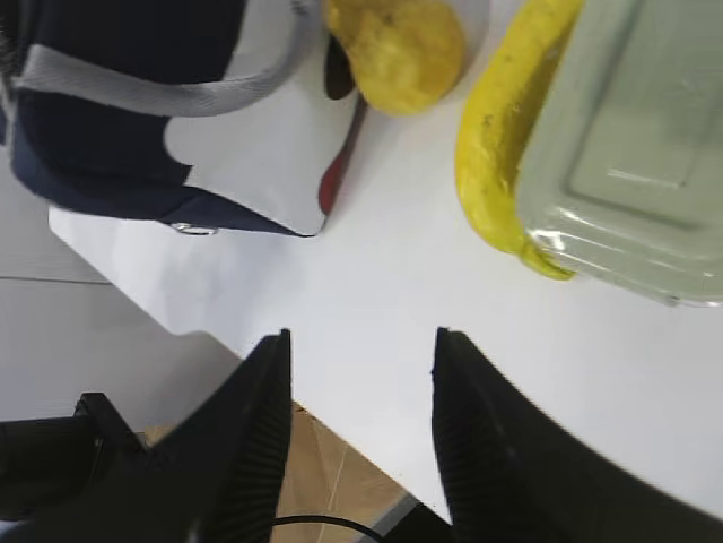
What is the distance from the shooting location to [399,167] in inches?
14.14

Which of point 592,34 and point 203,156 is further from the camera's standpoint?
point 203,156

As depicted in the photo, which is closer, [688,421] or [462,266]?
[688,421]

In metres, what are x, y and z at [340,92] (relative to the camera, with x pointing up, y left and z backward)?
(0.101, 0.015, -0.355)

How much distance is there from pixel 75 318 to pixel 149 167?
115.8 centimetres

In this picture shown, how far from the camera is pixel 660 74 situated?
0.204 meters

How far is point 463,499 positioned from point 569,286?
202mm

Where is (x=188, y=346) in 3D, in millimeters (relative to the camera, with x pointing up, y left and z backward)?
(-274, 496, -1572)

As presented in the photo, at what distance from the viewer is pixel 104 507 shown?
62 mm

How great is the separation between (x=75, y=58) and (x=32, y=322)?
1185mm

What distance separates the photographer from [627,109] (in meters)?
0.210

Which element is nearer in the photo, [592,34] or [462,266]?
[592,34]

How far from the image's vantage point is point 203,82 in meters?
0.291

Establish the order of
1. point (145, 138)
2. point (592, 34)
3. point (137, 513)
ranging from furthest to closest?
point (145, 138) → point (592, 34) → point (137, 513)

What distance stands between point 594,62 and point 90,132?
0.234 m

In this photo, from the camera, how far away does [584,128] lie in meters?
0.220

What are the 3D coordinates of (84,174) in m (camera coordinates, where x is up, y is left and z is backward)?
(0.039, 0.144, -0.288)

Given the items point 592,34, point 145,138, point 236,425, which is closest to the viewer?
point 236,425

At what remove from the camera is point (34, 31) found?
0.849ft

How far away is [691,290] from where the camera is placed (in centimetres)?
19.0

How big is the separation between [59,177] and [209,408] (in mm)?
239

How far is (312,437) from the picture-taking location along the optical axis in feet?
5.238

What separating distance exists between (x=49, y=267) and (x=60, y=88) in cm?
110.5
